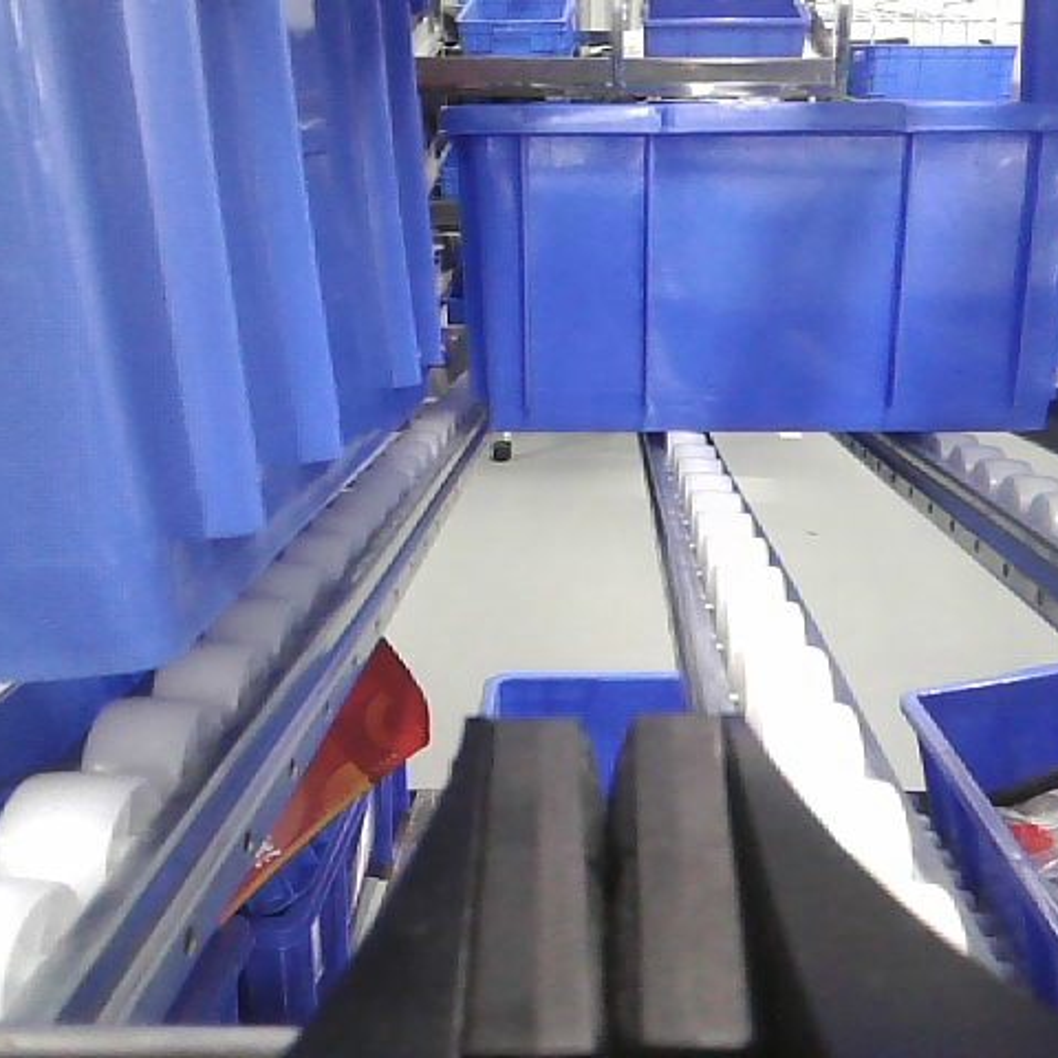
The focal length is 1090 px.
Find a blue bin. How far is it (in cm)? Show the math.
Position in the image: (686, 265)
Endpoints: (781, 104), (781, 428)
Apparent size = 428 - 104 = 324 px
Actual size ≈ 16.8 cm
Depth = focal length · actual size / apparent size = 1090 · 16.8 / 324 = 56.5 cm
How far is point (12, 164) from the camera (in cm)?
20.4
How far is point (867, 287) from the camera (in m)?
0.585
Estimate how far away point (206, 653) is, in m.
0.315
